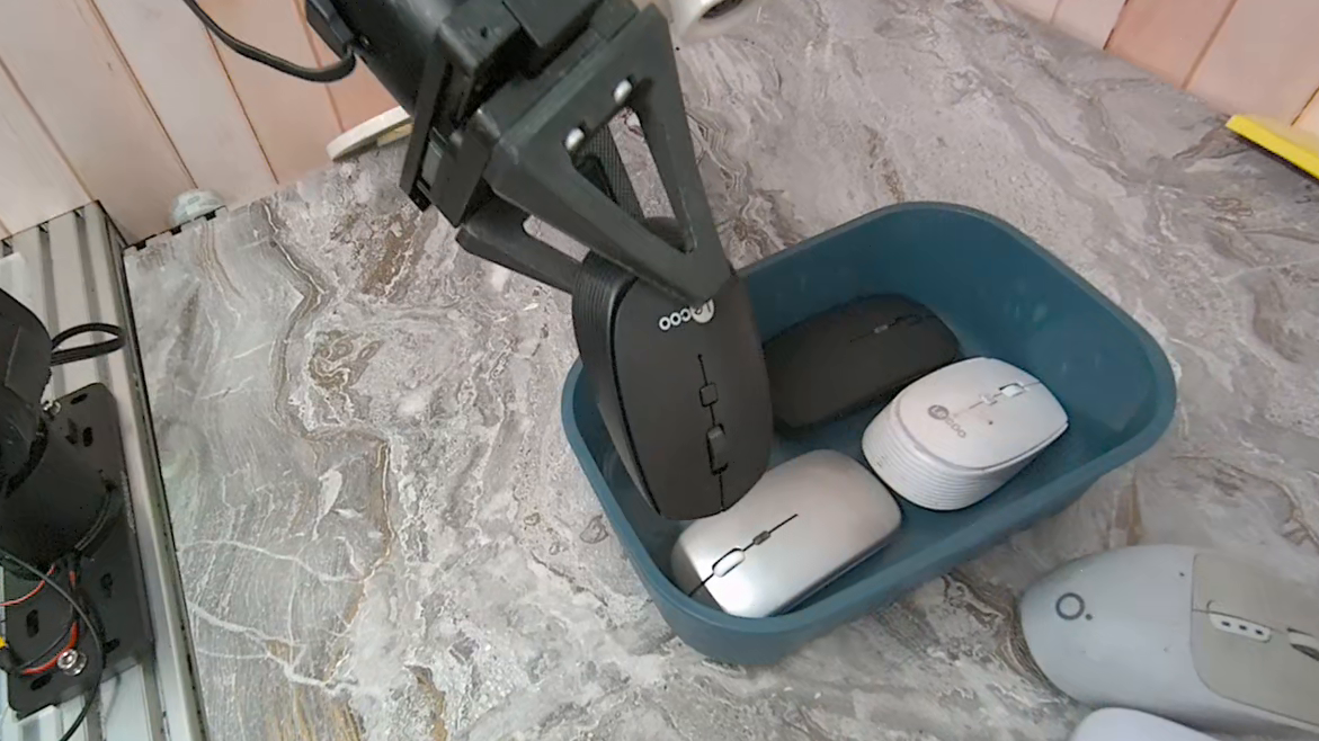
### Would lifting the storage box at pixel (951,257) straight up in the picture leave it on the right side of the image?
Yes

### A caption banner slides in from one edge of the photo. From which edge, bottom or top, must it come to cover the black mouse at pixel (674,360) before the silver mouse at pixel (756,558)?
Top

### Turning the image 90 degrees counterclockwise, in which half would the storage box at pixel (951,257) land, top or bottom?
Top

